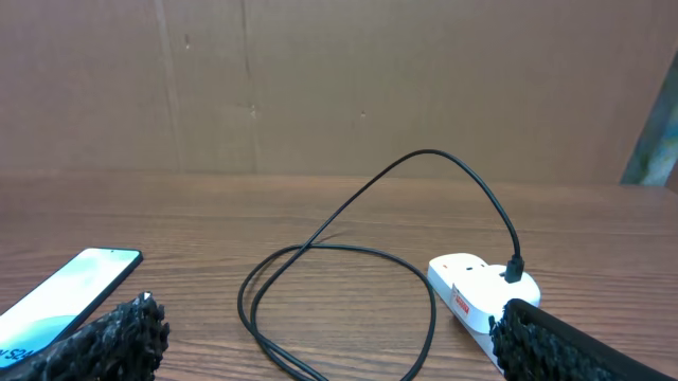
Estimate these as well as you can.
nearest to cam (the strip at <478, 291>|the brown cardboard wall at <339, 86>): The strip.
pixel <152, 304> camera distance: 3.5 in.
depth of pixel <193, 242>: 17.4 in.
camera-to-pixel <576, 152> distance: 23.7 in.
true distance pixel <139, 49> to the strip at <478, 291>: 24.3 in.
range to pixel <649, 346>: 12.0 in.
pixel <441, 221> depth (from camera): 19.5 in.
pixel <139, 49> distance from lens: 22.4 in.
